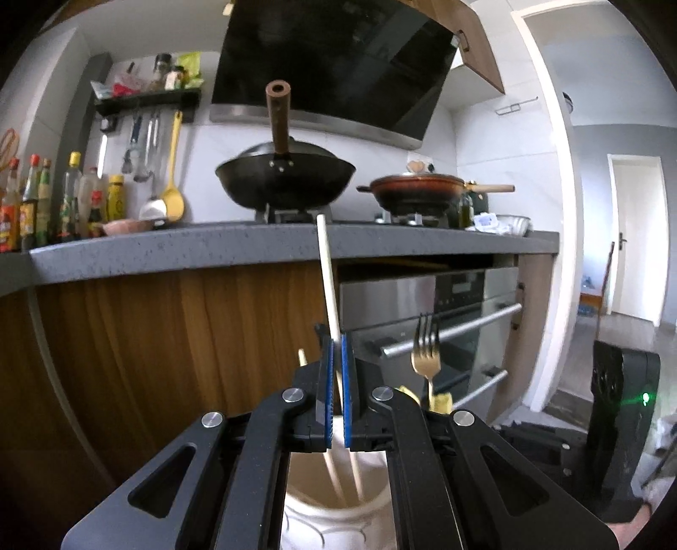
<question>Point column 492, row 168 to point column 323, row 92, how far (cm)? Digits only.</question>
<answer>88.3</answer>
<question>How far is point column 535, row 235 from where the picture was taken (cm)? Digits only.</question>
<answer>89.1</answer>
<question>How far back from point column 202, row 169 is point column 492, row 168 along the optical axis (cm)? Digits only.</question>
<answer>32.7</answer>
<question>Say the depth of point column 387, row 159. Report lengths in cm. Digits only.</question>
<answer>105.3</answer>
<question>how far away is point column 428, row 297 from the camera in this shot
Report lengths in cm. Digits only.</question>
<answer>46.8</answer>
<question>Along the viewing direction, how far away is point column 373, row 398 (cm)? Digits only.</question>
<answer>7.6</answer>
<question>depth from camera for point column 323, row 92
Report lengths in cm. Digits only.</question>
<answer>75.3</answer>
